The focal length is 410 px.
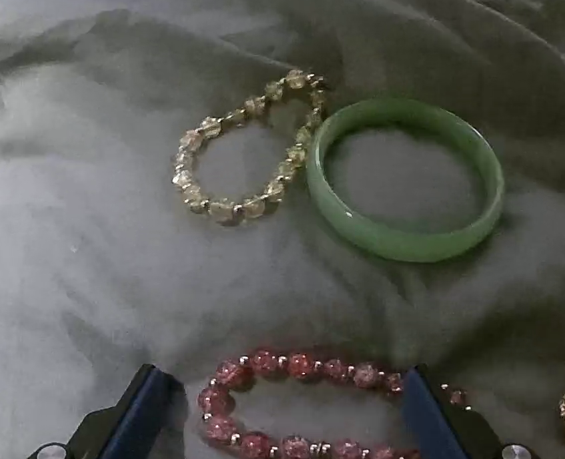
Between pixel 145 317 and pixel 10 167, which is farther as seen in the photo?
pixel 10 167

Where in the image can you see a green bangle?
[404,183]

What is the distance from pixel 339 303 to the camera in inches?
4.60

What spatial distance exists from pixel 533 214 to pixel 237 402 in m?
0.123

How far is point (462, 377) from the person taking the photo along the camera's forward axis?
105 mm

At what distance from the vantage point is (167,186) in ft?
0.447

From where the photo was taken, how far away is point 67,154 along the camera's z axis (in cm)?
14.5

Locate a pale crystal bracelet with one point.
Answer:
[238, 150]

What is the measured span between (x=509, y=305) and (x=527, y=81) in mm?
109

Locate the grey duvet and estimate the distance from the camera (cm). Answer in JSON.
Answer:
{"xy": [57, 244], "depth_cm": 12.3}

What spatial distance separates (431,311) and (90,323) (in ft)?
0.332

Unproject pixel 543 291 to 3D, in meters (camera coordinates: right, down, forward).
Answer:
(0.088, 0.019, 0.117)

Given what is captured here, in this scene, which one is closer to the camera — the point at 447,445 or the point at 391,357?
the point at 447,445

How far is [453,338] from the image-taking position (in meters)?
0.111

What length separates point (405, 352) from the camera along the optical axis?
0.358 ft

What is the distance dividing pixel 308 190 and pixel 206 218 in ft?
0.116

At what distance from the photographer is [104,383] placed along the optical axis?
99mm

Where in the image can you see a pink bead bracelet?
(291, 446)

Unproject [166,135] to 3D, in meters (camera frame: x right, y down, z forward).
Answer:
(-0.044, -0.036, 0.149)

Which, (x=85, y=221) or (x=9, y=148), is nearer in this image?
(x=85, y=221)

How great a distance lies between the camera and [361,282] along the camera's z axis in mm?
121
